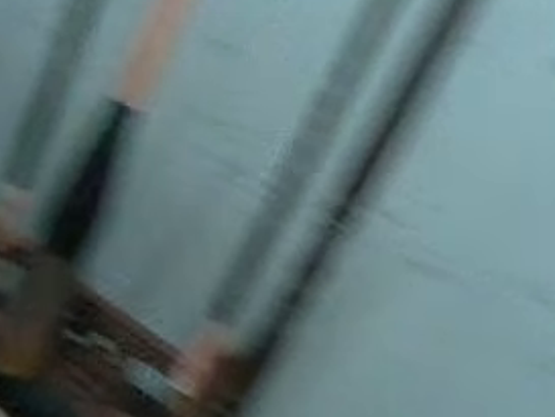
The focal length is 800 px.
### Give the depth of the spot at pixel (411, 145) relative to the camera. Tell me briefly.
It's roughly 440 millimeters from the lens.

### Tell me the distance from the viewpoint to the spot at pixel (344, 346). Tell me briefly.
Maybe 463 millimeters.

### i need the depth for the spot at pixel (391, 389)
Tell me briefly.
Depth: 456 millimeters.

